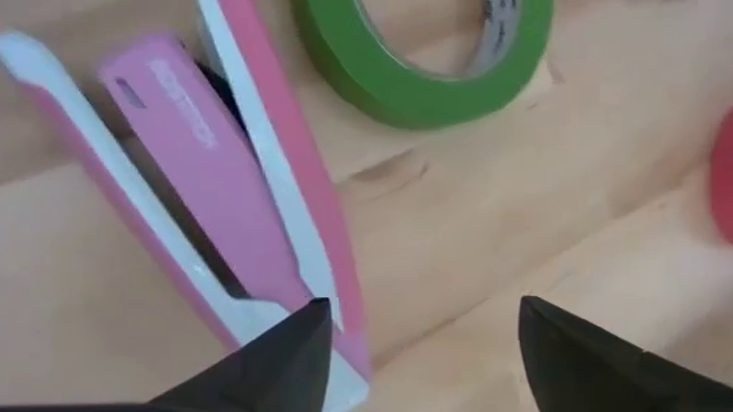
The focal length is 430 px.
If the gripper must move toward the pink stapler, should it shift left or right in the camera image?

Left.

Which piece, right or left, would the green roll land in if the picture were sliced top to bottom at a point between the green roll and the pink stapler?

Right.

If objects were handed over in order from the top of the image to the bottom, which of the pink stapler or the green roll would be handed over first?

The green roll.

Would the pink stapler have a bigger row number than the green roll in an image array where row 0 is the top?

Yes.

